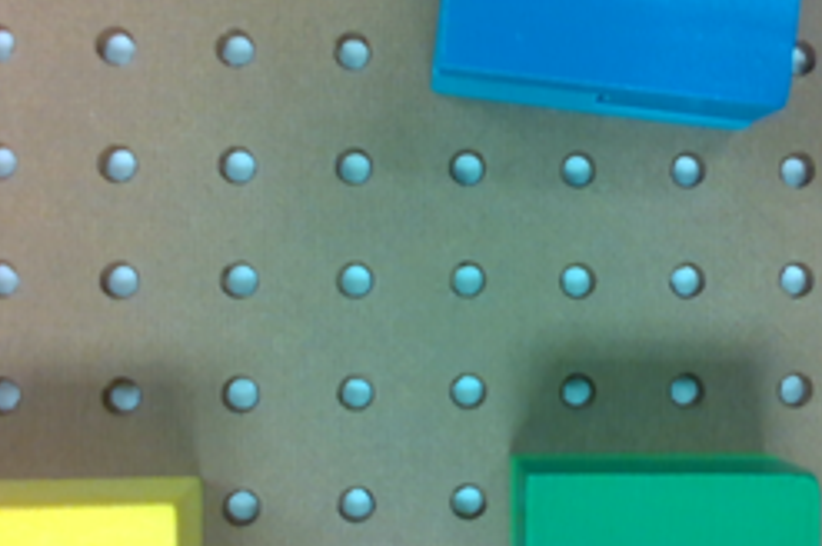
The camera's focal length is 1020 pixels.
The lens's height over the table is 23.1 cm.
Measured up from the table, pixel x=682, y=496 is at 3.1 cm.
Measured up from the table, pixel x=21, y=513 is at 3.1 cm.
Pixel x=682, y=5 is 3.0 cm above the table.
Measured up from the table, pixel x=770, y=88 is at 3.0 cm.
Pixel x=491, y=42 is 3.0 cm above the table.
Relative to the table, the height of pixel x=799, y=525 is 3.1 cm.
